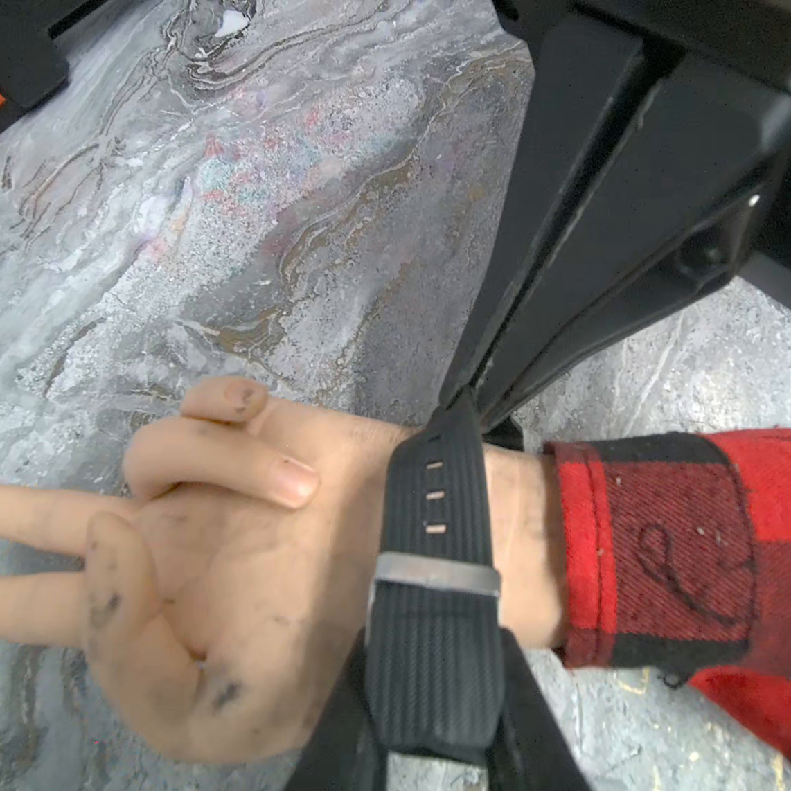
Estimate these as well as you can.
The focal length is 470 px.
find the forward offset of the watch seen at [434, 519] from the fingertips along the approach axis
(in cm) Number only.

0.8

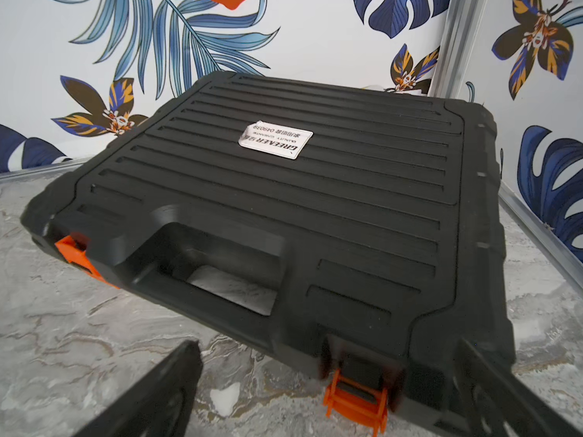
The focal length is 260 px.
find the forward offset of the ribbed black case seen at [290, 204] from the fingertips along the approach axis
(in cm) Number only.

11.4

